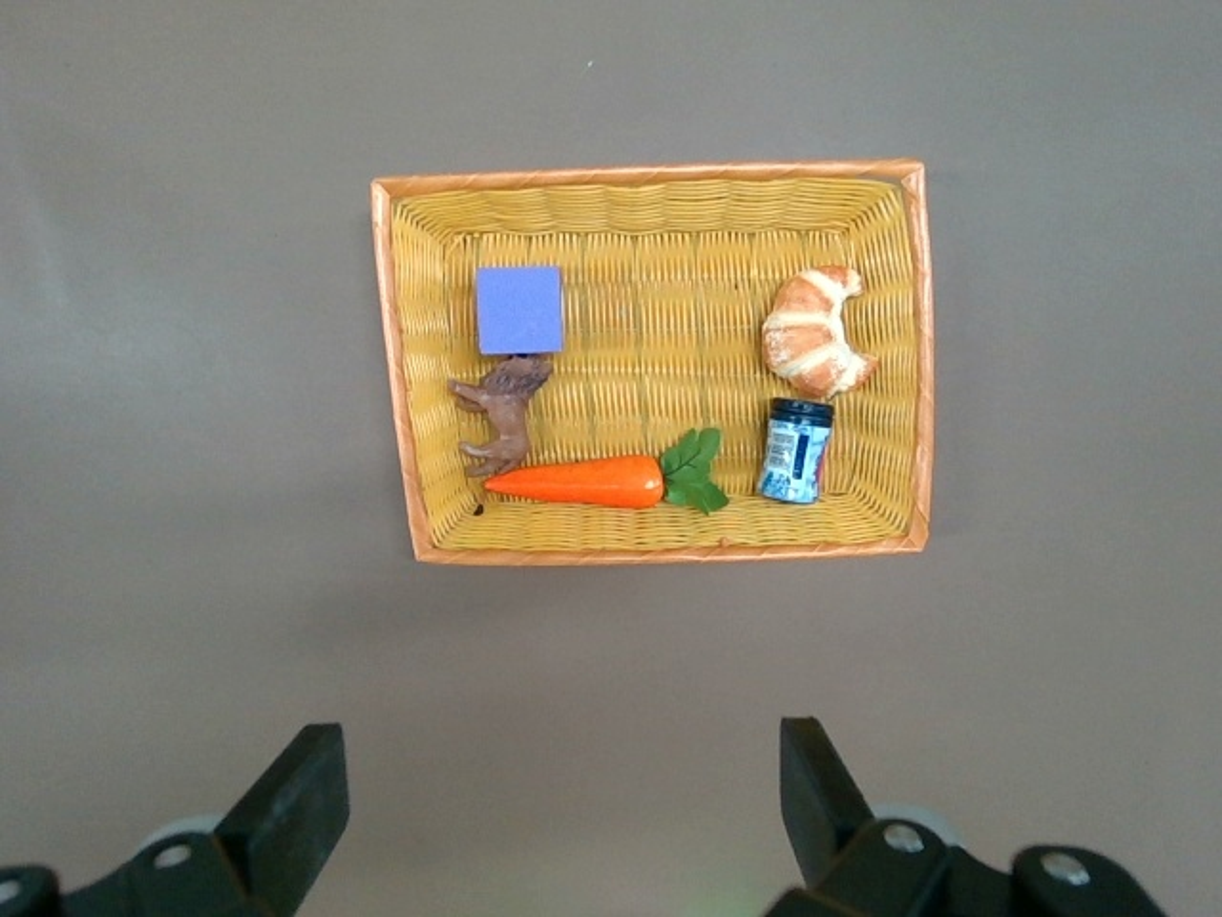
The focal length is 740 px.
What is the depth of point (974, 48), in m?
0.559
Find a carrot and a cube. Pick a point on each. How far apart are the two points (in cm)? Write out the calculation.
Carrot: pixel (631, 482), depth ≈ 58.7 cm
Cube: pixel (516, 297), depth ≈ 53.5 cm
Offset across the image ≈ 15.9 cm
Depth offset = 58.7 - 53.5 = 5.2 cm
Distance = √(offset across the image² + depth offset²) = √(15.9² + 5.2²) = 16.7 cm
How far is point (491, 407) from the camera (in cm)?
58.3
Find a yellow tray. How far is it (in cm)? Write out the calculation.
Position in the image: (676, 256)
Opposite edges: (390, 375), (932, 355)
Span in pixels = √((932 - 390)² + (375 - 355)²) = 542 px
Real span ≈ 39.7 cm
Distance = focal length · real span / span in pixels = 740 · 39.7 / 542 = 54.2 cm
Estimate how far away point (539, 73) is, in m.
0.567
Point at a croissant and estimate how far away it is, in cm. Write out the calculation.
Position in the image: (808, 352)
Opposite edges: (803, 273), (828, 398)
Span in pixels = √((828 - 803)² + (398 - 273)²) = 127 px
Real span ≈ 9.7 cm
Distance = focal length · real span / span in pixels = 740 · 9.7 / 127 = 56.5 cm
